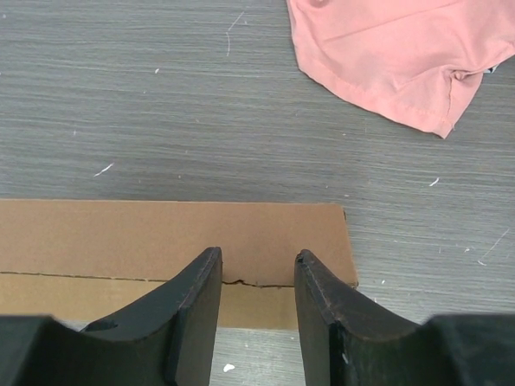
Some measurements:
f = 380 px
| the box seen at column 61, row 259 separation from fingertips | 10.0 cm. |
